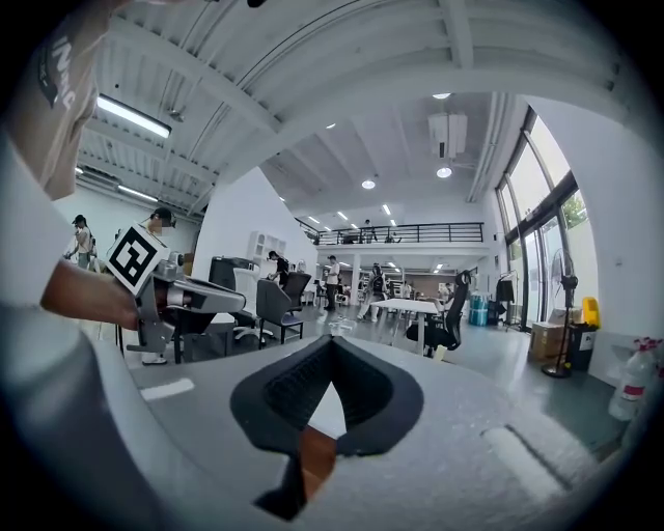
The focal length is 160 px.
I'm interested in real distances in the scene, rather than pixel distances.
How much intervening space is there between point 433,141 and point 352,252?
198.27 inches

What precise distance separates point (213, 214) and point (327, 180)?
19.350 feet

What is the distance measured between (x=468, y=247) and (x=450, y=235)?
792mm

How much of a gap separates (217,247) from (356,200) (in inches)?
246.87

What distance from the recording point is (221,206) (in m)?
2.378

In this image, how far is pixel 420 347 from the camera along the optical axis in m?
1.127

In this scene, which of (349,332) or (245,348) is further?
(349,332)

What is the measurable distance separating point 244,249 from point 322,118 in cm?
316.6

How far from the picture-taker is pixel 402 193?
6140 mm

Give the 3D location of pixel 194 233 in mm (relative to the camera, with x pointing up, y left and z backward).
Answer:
(955, 4502, -4230)

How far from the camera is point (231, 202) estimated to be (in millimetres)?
2971

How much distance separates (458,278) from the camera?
1445 mm

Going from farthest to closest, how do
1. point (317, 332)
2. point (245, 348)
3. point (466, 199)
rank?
point (466, 199), point (317, 332), point (245, 348)

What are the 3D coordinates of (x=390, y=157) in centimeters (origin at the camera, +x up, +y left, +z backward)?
(384.1, -219.6, -488.9)

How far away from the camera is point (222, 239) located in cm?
285.6

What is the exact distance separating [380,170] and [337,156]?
1.806 meters

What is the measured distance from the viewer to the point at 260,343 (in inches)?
62.69

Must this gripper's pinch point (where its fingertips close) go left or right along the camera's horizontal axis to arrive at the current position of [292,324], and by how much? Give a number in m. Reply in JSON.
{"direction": "left", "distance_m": 0.373}

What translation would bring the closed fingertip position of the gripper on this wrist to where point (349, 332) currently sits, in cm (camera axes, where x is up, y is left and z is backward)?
(-126.7, -36.4, -270.7)

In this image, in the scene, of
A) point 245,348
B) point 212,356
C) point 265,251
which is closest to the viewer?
point 212,356

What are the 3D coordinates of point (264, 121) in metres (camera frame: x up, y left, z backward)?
(1.511, 0.708, -1.275)

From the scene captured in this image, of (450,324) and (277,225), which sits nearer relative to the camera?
(450,324)

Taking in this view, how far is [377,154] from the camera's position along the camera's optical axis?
4.877 metres

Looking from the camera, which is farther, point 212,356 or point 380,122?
point 380,122

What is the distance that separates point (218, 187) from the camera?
2.249m

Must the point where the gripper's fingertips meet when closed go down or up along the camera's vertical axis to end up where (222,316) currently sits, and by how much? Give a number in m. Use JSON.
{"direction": "down", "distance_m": 0.398}

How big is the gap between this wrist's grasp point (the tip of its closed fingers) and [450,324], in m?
1.727
